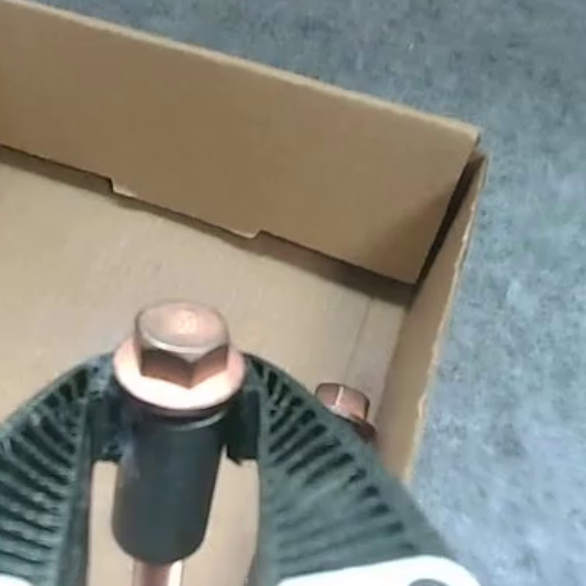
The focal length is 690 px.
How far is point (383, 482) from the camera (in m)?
0.091
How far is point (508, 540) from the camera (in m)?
0.175
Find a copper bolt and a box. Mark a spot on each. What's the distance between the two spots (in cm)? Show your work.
Copper bolt: pixel (344, 400), depth: about 17.4 cm
Box: pixel (60, 171), depth: about 23.2 cm
Offset across the image: about 10.6 cm
Depth offset = 23.2 - 17.4 = 5.8 cm
Total distance = sqrt(offset across the image^2 + depth offset^2) = sqrt(10.6^2 + 5.8^2) = 12.1 cm
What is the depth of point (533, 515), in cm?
17.7
